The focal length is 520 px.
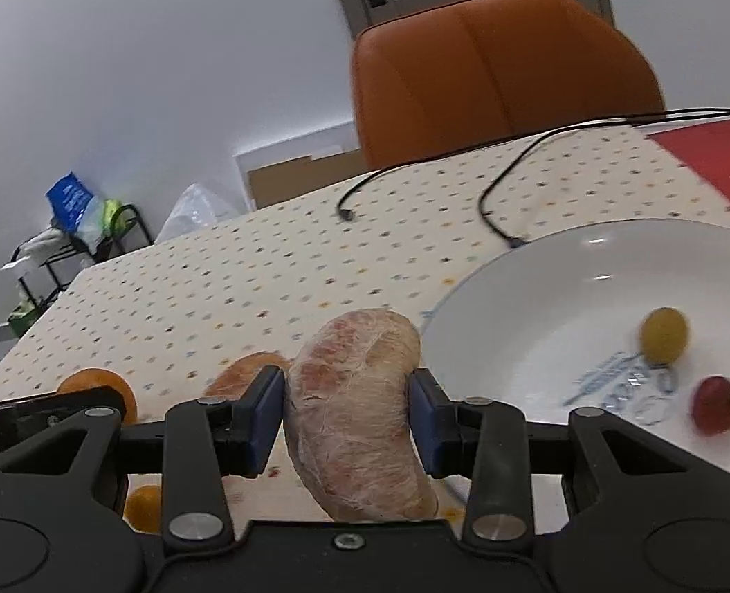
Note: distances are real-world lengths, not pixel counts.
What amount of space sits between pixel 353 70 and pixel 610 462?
2.065ft

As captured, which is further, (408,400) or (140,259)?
(140,259)

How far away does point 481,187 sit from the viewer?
0.47 metres

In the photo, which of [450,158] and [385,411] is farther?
[450,158]

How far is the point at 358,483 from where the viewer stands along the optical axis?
115mm

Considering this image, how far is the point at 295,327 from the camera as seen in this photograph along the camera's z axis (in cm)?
35.9

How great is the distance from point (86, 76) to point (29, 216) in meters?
0.73

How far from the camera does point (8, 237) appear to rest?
1986 millimetres

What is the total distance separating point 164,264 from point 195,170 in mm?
1395

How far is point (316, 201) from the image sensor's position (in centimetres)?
55.4

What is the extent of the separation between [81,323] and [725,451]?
0.54m

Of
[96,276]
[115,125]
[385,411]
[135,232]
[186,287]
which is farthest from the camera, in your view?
[135,232]

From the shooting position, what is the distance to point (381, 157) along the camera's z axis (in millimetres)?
592

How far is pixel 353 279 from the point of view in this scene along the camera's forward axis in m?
0.39

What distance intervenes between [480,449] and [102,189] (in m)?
2.12

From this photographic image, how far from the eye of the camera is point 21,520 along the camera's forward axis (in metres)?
0.05

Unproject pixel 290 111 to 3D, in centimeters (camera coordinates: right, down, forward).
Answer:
(-25.6, -63.4, 168.3)

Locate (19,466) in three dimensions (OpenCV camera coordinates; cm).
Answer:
(-5.5, 2.9, 6.7)

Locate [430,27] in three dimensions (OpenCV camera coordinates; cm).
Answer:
(9.5, -37.4, 65.0)

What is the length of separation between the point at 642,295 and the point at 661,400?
0.07 m

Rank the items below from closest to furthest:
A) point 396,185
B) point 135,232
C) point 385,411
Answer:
point 385,411
point 396,185
point 135,232

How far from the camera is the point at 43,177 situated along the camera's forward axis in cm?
182.6
